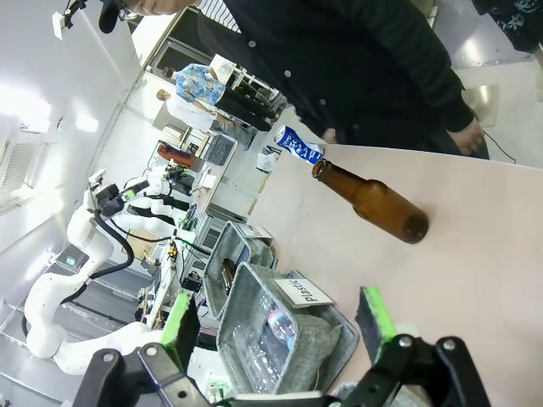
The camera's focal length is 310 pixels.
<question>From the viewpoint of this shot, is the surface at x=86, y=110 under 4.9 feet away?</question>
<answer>no</answer>
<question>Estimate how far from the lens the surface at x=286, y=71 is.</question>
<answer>2.1 feet</answer>
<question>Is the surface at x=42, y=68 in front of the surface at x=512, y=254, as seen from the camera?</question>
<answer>no</answer>
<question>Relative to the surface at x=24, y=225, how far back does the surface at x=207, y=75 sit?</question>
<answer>3.7 feet</answer>
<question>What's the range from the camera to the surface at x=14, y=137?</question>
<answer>6.7 feet</answer>
